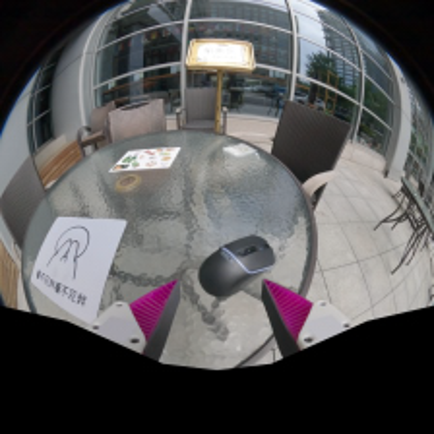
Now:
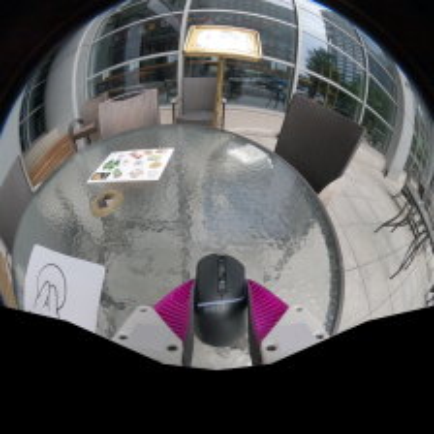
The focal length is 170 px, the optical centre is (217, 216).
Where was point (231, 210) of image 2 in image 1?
[223, 185]
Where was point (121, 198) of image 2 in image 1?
[139, 180]
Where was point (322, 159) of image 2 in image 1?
[313, 158]
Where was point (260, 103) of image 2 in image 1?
[260, 111]
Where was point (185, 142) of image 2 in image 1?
[189, 144]
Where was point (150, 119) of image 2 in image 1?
[157, 126]
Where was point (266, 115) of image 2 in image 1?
[267, 122]
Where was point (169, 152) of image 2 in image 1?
[177, 149]
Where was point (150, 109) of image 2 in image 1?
[157, 117]
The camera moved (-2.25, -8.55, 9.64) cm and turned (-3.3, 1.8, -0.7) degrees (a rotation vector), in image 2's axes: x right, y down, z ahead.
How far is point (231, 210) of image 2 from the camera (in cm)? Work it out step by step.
Match in image 1: (223, 185)
Lens distortion: small
Without the rotation = (223, 185) rotated by (3.3, -1.8, 0.7) degrees = (218, 175)
Parallax in y = 175 - 210 = -35 px
Pixels from centre = 175 - 216 = -41 px
Depth = (focal length × move down - pixels from centre × move ahead) / parallax = (170 × (-8.55) - (-41) × 9.64) / (-35) = (-1453.5 - (-395.24)) / (-35) = -1058.26 / (-35) = 30.2 cm
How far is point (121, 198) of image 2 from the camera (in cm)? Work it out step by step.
Match in image 1: (139, 180)
Lens distortion: too large to triangulate
Depth by eye ≈ 30.0 cm
